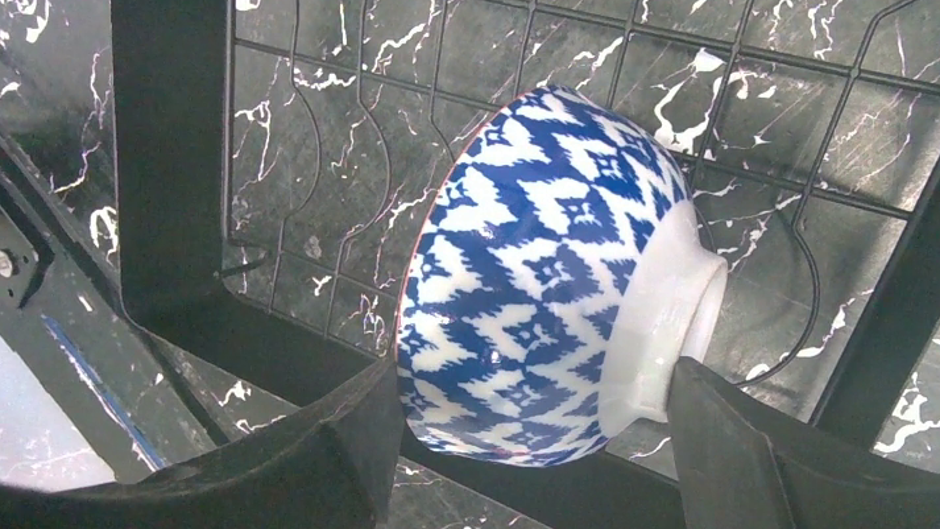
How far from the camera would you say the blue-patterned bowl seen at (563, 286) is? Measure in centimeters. 11.7
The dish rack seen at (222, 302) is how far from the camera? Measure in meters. 0.279
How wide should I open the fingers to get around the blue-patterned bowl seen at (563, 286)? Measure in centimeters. 7.1
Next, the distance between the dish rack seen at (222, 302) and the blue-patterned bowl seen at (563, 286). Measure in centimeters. 23.0
